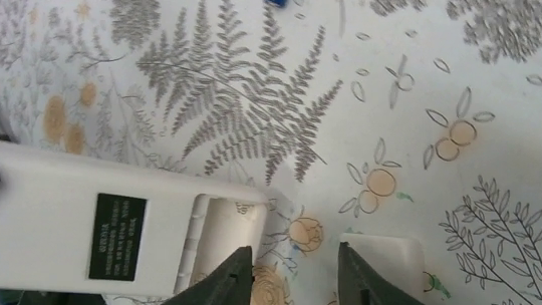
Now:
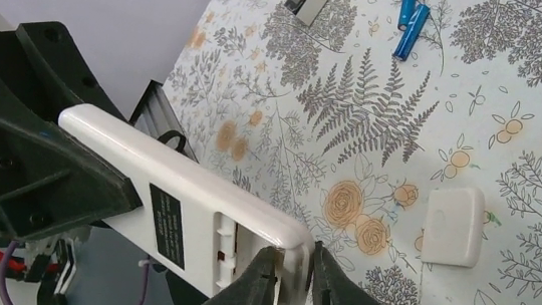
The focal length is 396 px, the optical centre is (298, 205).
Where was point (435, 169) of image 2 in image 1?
[344, 195]
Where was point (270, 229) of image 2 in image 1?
moved
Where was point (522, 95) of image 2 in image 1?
[473, 78]
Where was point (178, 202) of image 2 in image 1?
moved
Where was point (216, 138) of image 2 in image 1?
[43, 122]
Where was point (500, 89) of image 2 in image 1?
[437, 65]
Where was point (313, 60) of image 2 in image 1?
[152, 2]
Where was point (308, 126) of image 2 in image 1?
[158, 112]
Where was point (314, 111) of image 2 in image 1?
[163, 88]
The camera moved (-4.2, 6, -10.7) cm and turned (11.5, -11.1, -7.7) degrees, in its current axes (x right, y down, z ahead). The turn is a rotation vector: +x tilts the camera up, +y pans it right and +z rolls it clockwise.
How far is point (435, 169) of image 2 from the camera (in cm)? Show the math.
Match in image 1: (344, 195)
Lens distortion: small
With the camera's turn undone = (344, 195) rotated by (-11.5, 11.1, 7.7) degrees = (422, 289)
Parallax in y = 289 − 169 = 120 px
Pixels from centre = 289 − 205 = 84 px
Depth = (focal length × move down − pixels from centre × move ahead) / parallax = (396 × 6 − 84 × (-10.7)) / 120 = (2376 − (-898.8)) / 120 = 3274.8 / 120 = 27.3 cm
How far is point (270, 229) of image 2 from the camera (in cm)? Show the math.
Match in image 1: it moved, so can't triangulate
Depth ≈ 12.6 cm
